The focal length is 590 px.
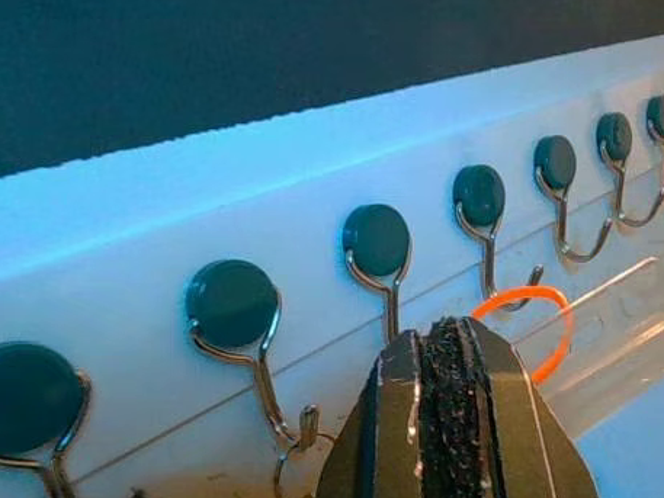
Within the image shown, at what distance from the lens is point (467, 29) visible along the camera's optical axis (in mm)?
167

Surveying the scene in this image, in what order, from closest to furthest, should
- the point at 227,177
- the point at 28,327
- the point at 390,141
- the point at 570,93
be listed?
the point at 28,327
the point at 227,177
the point at 390,141
the point at 570,93

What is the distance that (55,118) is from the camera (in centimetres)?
10.7

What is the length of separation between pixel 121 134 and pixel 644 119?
7.62 inches

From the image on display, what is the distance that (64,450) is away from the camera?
103 millimetres

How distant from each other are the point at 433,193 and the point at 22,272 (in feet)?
0.318

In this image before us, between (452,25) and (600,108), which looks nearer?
(452,25)

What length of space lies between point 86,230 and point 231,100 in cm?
4.0

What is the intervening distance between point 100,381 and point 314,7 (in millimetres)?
93

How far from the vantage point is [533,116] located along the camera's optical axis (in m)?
0.182

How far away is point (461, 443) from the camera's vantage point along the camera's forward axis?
73 mm

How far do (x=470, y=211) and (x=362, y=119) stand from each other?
0.130 ft

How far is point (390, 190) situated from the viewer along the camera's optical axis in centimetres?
14.8

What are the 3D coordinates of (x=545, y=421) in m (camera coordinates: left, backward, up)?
(-0.028, -0.074, -0.022)

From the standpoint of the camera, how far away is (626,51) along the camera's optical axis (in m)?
0.216

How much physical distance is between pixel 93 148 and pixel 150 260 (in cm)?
2.2

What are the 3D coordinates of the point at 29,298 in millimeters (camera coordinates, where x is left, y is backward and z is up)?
(51, -103, -8)

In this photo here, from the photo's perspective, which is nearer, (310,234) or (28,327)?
(28,327)

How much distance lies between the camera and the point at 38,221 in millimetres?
104

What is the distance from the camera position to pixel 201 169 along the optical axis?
121 millimetres

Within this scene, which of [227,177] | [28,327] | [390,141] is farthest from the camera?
[390,141]

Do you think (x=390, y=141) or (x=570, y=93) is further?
(x=570, y=93)

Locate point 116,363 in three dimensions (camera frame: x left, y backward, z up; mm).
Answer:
(39, -110, -21)
